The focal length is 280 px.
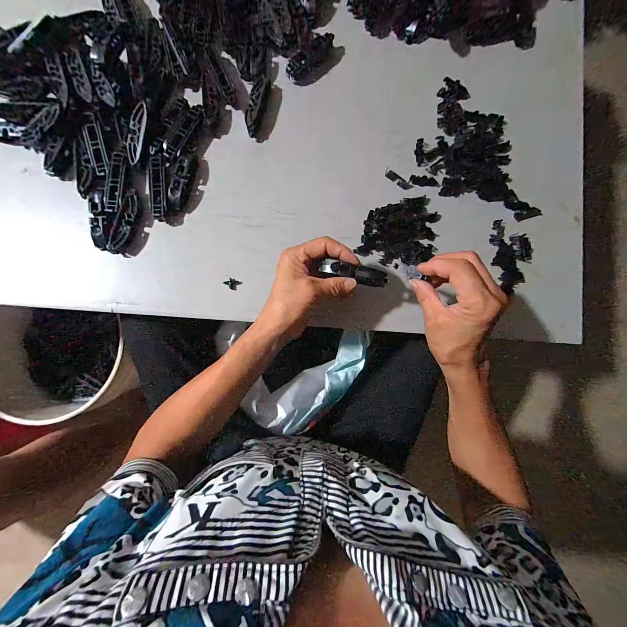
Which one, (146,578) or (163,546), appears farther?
(163,546)

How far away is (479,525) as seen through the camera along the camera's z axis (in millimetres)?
299

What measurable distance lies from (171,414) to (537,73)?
66.5cm

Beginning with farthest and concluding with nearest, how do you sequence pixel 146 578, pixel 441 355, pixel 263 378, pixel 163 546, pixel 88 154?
pixel 263 378
pixel 88 154
pixel 441 355
pixel 163 546
pixel 146 578

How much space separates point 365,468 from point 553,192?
18.43 inches

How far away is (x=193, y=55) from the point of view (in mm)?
354

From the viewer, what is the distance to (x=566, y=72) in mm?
398

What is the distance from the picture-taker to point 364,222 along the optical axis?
376 mm

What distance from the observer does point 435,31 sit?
1.289 ft

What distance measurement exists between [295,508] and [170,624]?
9.6 cm

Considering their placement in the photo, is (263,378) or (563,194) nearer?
(563,194)

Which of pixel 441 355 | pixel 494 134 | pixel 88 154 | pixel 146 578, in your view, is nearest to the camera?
pixel 146 578

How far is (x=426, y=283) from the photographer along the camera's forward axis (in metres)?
0.293

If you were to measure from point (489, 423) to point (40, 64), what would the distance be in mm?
660

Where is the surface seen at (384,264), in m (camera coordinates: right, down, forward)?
(0.095, -0.065, 0.375)

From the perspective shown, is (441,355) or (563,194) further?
(563,194)

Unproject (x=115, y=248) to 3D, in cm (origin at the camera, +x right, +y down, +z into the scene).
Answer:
(-24.2, -7.9, 34.4)

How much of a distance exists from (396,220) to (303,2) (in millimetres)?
319

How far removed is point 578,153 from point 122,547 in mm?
663

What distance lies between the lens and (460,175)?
383 mm

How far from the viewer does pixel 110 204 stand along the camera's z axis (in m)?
0.344

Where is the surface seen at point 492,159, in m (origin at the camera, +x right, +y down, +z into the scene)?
(0.244, -0.210, 0.385)

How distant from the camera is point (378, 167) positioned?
0.384m
